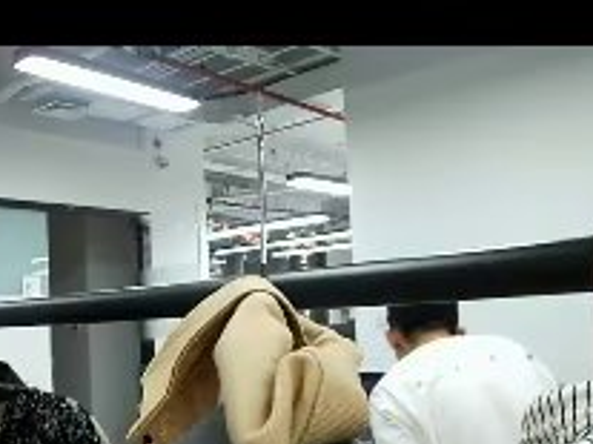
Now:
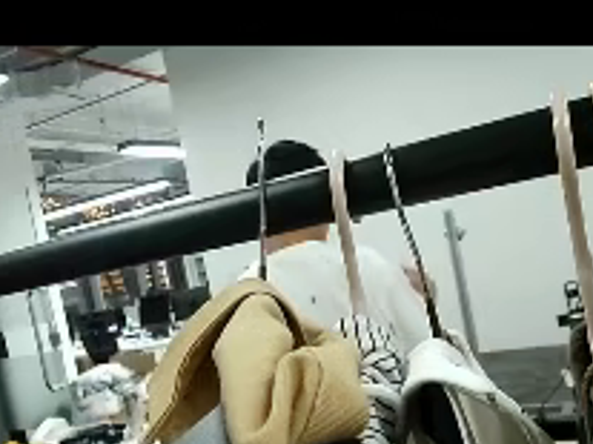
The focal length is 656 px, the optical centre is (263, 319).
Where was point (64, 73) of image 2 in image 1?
[247, 102]
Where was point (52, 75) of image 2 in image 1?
[236, 104]
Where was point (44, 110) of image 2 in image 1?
[223, 136]
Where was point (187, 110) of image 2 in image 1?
[359, 149]
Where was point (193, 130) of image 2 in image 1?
[364, 168]
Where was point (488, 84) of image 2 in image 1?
out of view
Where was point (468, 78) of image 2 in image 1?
out of view
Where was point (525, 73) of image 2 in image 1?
out of view
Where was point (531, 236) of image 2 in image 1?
out of view
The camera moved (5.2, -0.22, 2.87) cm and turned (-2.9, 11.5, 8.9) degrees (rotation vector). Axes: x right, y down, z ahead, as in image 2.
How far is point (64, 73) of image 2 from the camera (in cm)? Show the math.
Match in image 1: (247, 102)
Lens distortion: small
Corrected for the turn = (247, 102) rotated by (2.9, -11.5, -8.9) degrees = (73, 73)
Shift in x = 73 − 64 = 9 px, too small to triangulate
Estimated depth ≈ 436.6 cm
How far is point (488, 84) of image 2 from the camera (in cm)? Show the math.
Match in image 1: out of view, so can't triangulate
Estimated depth ≈ 311.5 cm
